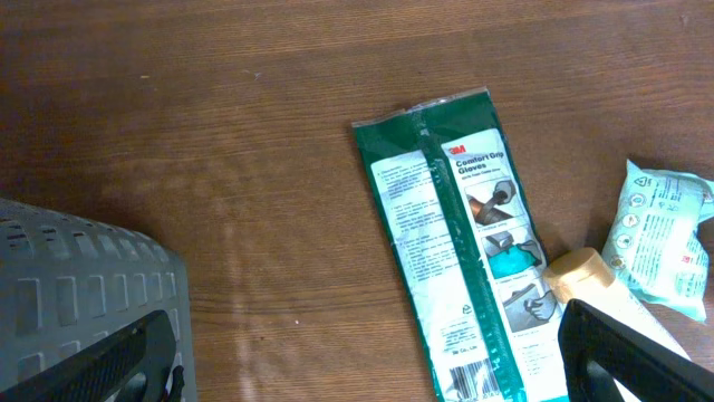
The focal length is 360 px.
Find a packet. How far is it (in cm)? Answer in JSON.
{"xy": [444, 183], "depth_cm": 34.0}
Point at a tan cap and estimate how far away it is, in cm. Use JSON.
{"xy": [578, 277], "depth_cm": 29.4}
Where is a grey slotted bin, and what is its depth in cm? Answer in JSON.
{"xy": [90, 275], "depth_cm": 21.6}
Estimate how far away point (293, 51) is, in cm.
38.7
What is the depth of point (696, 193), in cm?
30.3
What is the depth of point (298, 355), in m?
0.34
